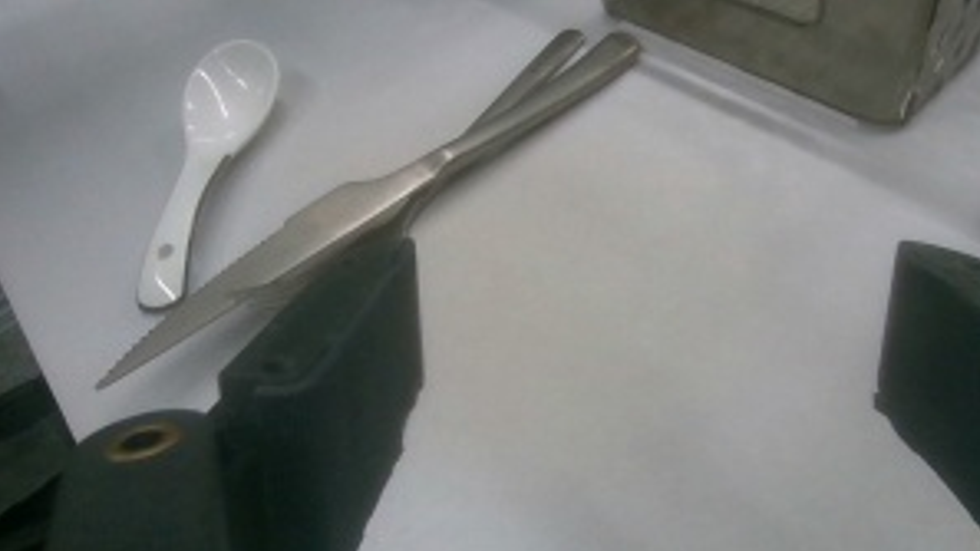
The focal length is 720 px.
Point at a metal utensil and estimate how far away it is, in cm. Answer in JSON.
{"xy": [371, 209], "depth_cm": 24.3}
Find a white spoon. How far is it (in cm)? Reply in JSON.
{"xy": [229, 90], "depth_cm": 31.0}
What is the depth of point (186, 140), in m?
0.294
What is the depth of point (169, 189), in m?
0.287
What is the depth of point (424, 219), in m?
0.258
